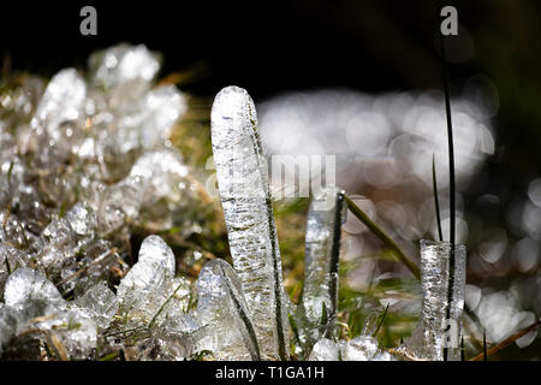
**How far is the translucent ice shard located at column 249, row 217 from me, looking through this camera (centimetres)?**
18.7

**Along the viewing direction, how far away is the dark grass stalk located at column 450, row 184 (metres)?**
0.191

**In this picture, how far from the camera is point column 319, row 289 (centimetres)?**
21.2

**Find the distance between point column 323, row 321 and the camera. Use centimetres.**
20.7

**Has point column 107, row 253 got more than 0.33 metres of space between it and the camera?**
No

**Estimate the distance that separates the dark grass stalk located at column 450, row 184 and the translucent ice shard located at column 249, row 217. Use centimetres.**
4.5

